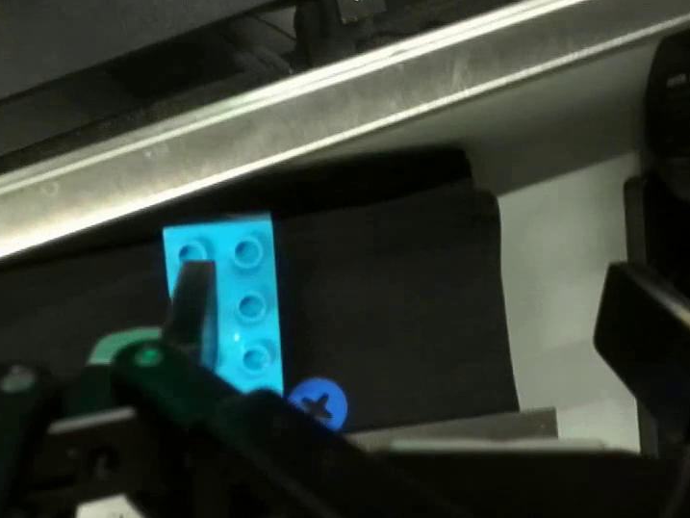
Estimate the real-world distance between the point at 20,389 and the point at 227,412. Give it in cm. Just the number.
3.3
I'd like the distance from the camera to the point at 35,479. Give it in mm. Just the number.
92
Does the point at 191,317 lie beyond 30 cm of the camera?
No
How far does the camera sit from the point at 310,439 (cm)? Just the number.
8.8
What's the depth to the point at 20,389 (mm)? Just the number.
100
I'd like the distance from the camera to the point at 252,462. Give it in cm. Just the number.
8.4
